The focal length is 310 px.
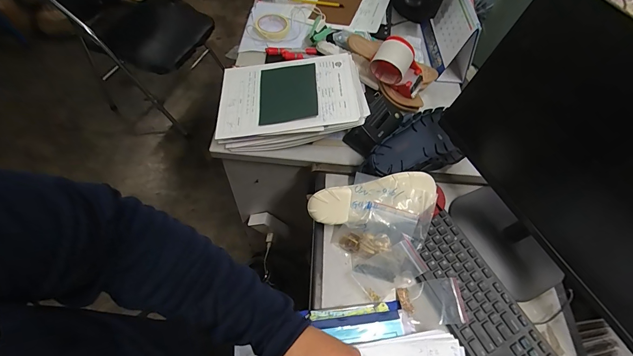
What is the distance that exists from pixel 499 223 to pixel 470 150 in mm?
161

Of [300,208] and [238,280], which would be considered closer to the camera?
[238,280]

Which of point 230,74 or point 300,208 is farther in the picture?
point 300,208

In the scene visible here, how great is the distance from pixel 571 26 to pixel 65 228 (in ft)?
2.036

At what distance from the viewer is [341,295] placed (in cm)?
55.1

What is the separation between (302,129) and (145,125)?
3.839 feet

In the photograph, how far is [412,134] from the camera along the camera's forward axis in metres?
0.633

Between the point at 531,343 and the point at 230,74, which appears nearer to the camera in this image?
the point at 531,343

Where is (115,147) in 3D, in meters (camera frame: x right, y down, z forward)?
(-0.909, -0.139, 1.422)

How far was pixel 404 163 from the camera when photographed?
1.997ft

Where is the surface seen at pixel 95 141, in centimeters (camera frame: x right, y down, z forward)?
(-99.7, -16.7, 141.5)

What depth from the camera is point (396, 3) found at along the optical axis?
960 millimetres

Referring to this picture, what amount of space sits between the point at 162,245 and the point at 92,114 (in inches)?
59.47

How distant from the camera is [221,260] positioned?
1.086ft

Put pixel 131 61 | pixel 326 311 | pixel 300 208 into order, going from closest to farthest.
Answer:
pixel 326 311
pixel 300 208
pixel 131 61

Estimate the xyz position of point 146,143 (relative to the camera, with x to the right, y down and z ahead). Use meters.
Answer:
(-0.783, -0.160, 1.448)

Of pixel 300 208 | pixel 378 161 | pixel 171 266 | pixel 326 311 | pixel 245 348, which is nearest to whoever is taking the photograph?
pixel 171 266

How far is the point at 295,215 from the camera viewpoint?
0.955 meters

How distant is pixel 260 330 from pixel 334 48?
737 mm

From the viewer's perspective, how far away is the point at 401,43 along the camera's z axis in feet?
2.227

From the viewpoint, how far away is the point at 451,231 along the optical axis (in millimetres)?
600

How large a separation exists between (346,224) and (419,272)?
0.151 m

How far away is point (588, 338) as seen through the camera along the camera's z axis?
40.45 inches
